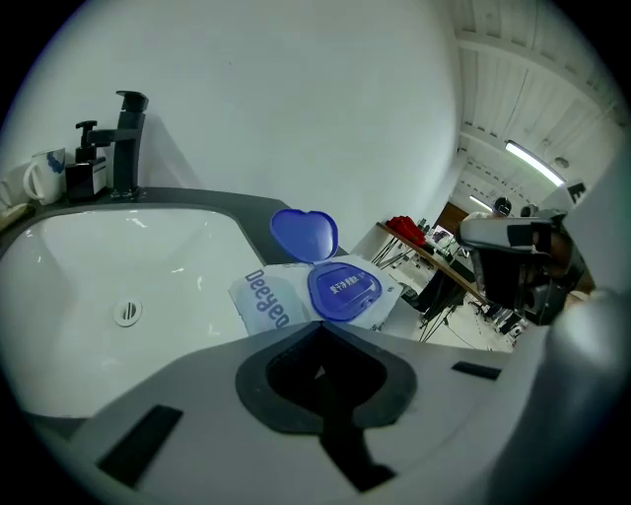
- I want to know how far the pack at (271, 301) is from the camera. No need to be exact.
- Approx. 4 in
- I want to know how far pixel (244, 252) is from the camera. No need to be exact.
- Approx. 8 in
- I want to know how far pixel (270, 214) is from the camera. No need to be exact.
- Approx. 13 in
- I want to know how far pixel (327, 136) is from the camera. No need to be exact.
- Approx. 17 in
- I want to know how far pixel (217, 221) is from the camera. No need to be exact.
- Approx. 10 in
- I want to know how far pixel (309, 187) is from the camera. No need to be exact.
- Approx. 20 in
